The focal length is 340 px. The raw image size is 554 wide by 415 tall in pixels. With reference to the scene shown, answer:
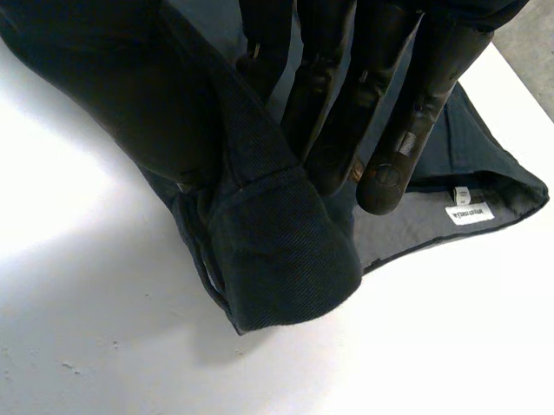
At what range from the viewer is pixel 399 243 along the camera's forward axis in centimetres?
23.9

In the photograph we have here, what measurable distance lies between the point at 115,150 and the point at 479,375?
26.0 centimetres

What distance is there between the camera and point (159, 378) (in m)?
0.137

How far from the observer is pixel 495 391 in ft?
0.732

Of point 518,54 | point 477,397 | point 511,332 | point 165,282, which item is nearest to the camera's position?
point 165,282

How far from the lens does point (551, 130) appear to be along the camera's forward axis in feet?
1.826

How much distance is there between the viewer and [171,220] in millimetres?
169

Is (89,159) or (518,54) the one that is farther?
(518,54)

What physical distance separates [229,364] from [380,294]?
106 mm

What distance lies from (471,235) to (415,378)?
5.60 inches

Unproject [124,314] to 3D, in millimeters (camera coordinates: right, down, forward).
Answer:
(-63, 44, 141)

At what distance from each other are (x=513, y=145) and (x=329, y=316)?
39.2 centimetres

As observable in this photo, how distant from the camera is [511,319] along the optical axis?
0.266 m

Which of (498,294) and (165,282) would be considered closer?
(165,282)

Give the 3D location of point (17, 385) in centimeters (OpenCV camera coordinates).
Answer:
(-8.9, 6.1, 11.7)

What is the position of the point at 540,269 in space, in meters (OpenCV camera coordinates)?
(0.249, 0.059, 0.323)

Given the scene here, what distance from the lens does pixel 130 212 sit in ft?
0.529

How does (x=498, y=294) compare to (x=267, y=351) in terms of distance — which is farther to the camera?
(x=498, y=294)

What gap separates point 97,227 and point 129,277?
27mm

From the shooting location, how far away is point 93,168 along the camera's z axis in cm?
16.2

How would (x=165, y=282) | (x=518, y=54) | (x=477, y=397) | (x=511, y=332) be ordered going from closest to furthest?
(x=165, y=282) < (x=477, y=397) < (x=511, y=332) < (x=518, y=54)

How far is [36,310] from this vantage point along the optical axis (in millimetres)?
128

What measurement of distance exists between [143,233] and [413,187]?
20.5cm
